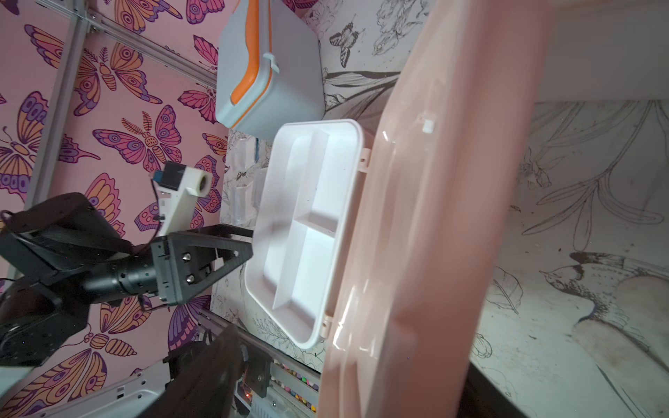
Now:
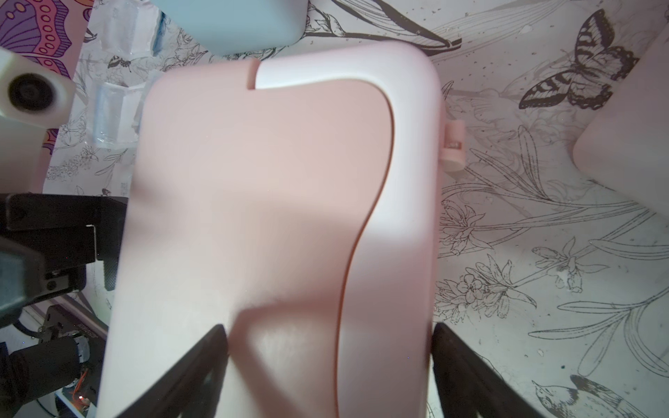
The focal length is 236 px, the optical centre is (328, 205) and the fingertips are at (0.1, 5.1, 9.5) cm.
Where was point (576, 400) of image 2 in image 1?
[583, 274]
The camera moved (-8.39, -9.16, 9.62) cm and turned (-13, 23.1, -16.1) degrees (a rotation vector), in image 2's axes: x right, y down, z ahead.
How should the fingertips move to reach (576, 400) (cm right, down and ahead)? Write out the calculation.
Same point in image 1: (583, 274)
Lens distortion: small
Corrected for the turn = (583, 274) rotated by (13, -23.1, 16.1) degrees = (414, 246)
Disparity in x = 414 - 576 = -162 px
Pixels from centre = 414 - 328 = 86 px
Depth = (focal length × move right - pixels from centre × move ahead) / disparity = (236 × (-8.39) - 86 × 9.62) / (-162) = (-1980.04 - 827.32) / (-162) = -2807.36 / (-162) = 17.3 cm
Right of the camera ≈ 18.3 cm
Down from the camera ≈ 13.4 cm
Offset = (right, down, depth) - fingertips = (18.3, 13.4, 17.3) - (0.1, 5.1, 9.5) = (18.2, 8.3, 7.8) cm
If I closed now, would that point be between the fingertips? no
